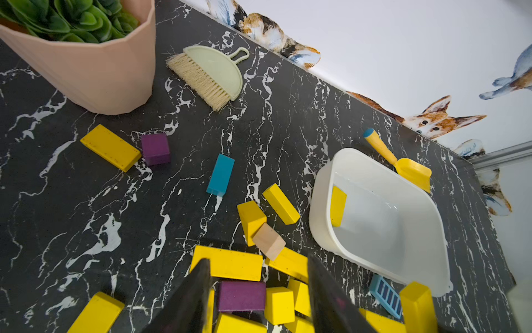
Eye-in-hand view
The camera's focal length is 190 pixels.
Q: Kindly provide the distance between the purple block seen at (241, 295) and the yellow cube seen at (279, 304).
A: 4.7 centimeters
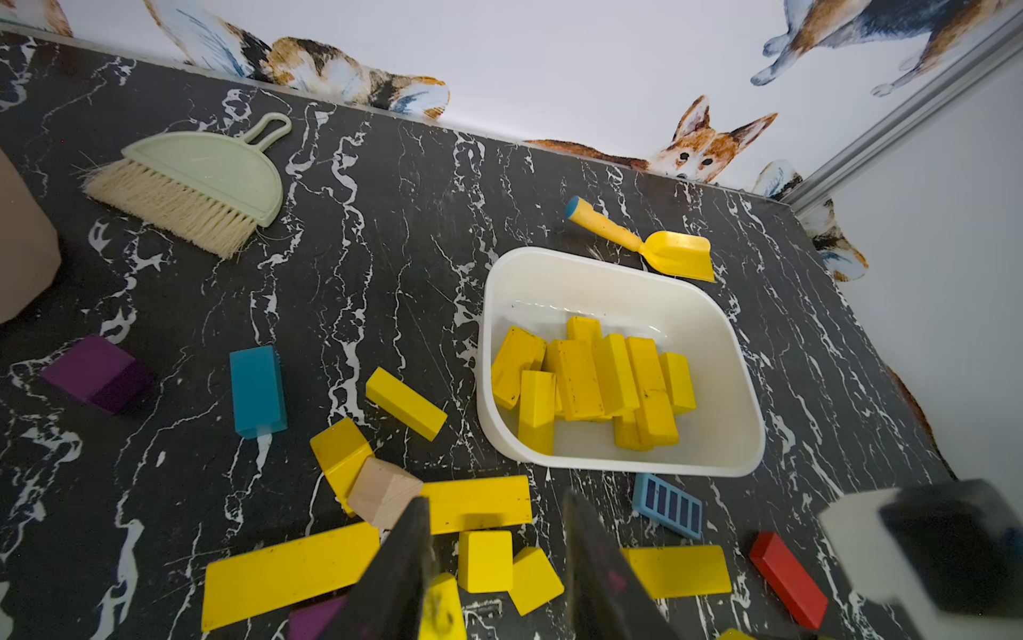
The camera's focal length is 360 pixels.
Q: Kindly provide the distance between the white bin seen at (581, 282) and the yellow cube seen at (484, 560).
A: 21.7 centimeters
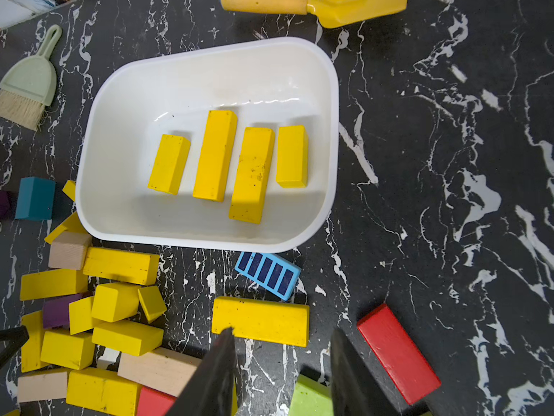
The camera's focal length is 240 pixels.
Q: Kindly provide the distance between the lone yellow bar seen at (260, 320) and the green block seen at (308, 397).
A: 6.7 centimeters
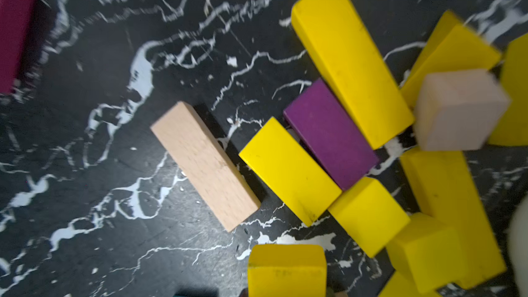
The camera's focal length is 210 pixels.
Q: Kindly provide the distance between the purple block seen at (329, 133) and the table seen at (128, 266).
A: 15.6 centimeters
